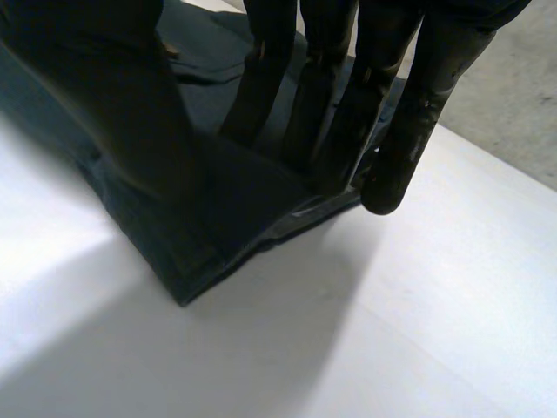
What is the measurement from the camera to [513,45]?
0.52m

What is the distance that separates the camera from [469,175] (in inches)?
19.50

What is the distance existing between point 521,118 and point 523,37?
122 millimetres

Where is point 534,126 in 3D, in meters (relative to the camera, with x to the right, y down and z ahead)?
(0.415, -0.127, 0.543)

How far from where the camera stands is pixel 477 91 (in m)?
0.56

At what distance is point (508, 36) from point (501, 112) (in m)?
0.11

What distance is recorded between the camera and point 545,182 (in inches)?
22.17

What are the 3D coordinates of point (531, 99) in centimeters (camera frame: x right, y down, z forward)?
(40.2, -16.7, 53.3)

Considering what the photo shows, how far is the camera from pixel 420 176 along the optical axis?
446 millimetres

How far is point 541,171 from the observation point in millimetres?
560

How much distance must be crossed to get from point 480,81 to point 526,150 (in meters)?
0.14

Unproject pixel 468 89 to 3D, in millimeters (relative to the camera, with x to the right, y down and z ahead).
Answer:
(322, -195, 567)

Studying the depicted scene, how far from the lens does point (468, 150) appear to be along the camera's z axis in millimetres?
559

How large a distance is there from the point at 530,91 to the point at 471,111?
0.272 ft

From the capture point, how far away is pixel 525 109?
541 millimetres

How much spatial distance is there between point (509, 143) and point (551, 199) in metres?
0.11

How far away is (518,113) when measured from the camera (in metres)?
0.55
